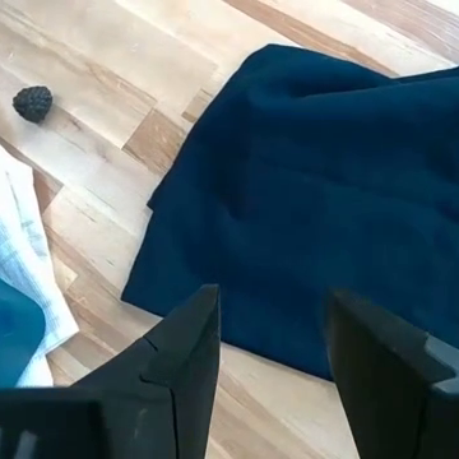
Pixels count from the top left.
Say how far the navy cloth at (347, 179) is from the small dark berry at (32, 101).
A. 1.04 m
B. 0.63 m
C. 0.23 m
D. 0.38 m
C. 0.23 m
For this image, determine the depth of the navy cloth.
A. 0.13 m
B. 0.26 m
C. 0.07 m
B. 0.26 m
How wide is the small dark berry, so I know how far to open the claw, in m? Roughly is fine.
0.03 m
